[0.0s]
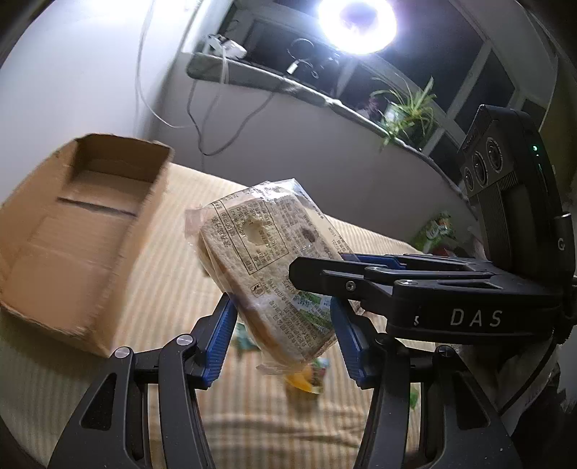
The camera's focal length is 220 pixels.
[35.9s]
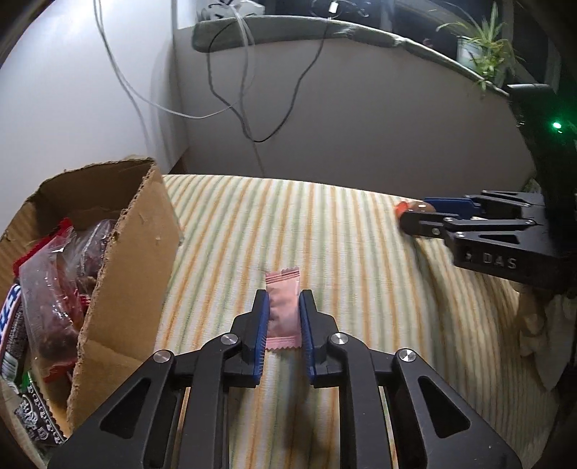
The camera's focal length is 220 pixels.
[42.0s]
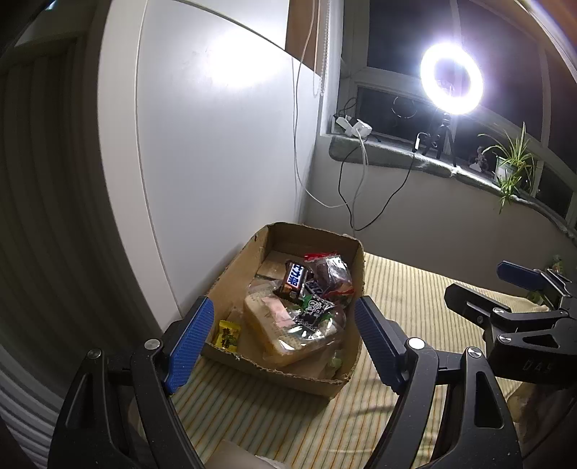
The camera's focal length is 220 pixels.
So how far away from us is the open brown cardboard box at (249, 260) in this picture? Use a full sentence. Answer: The distance between the lens and the open brown cardboard box at (249, 260) is 33.2 cm.
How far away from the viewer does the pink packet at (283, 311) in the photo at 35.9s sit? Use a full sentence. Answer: The z-distance from the camera to the pink packet at (283, 311) in the photo at 35.9s is 11.6 cm.
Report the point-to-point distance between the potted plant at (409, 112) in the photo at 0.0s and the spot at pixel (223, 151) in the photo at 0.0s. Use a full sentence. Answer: The potted plant at (409, 112) in the photo at 0.0s and the spot at pixel (223, 151) in the photo at 0.0s are 63.5 cm apart.
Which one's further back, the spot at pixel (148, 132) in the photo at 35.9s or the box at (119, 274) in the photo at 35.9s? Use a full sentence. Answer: Of the pair the spot at pixel (148, 132) in the photo at 35.9s and the box at (119, 274) in the photo at 35.9s, the one farther out is the spot at pixel (148, 132) in the photo at 35.9s.
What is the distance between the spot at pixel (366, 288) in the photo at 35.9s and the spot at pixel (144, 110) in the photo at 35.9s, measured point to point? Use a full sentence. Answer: The segment joining the spot at pixel (366, 288) in the photo at 35.9s and the spot at pixel (144, 110) in the photo at 35.9s has a length of 43.1 cm.
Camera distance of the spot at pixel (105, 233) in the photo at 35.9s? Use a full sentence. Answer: The camera is separated from the spot at pixel (105, 233) in the photo at 35.9s by 9.8 cm.
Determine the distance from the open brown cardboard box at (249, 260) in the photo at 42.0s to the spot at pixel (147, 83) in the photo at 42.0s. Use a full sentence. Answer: Taking depth into account, the open brown cardboard box at (249, 260) in the photo at 42.0s and the spot at pixel (147, 83) in the photo at 42.0s are 27.1 cm apart.
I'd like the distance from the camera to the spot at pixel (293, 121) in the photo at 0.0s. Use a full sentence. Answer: Relative to the camera, the spot at pixel (293, 121) in the photo at 0.0s sits at a depth of 58.1 cm.
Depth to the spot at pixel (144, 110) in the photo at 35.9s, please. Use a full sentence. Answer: Along the camera's viewing axis, the spot at pixel (144, 110) in the photo at 35.9s is 28.9 cm out.
